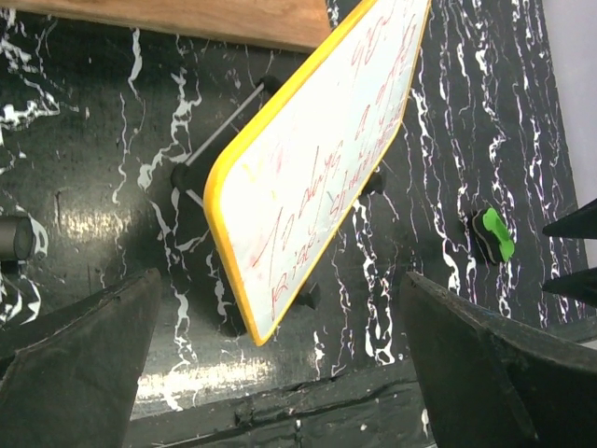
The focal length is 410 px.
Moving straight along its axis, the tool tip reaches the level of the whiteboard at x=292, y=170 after nine centimetres.
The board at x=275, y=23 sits thirty-four centimetres from the gripper's fingertips.
